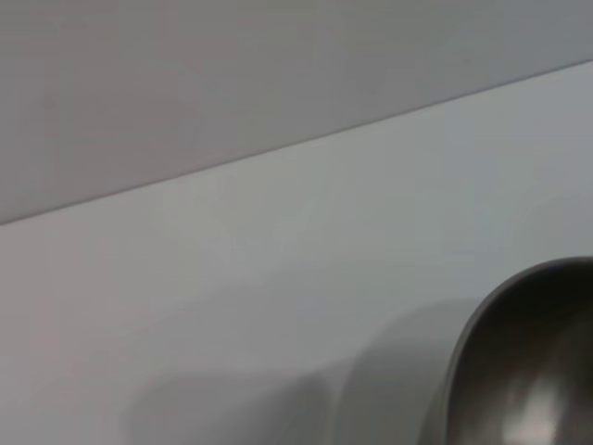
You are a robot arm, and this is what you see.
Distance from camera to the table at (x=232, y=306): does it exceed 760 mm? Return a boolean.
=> False
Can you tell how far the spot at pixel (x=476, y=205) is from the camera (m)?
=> 0.42 m
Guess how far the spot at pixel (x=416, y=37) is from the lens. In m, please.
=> 0.41 m
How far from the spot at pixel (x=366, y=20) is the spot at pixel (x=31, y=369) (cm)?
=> 30 cm
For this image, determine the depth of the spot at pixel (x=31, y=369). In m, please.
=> 0.32 m
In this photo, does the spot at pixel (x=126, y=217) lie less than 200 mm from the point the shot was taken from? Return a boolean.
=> False
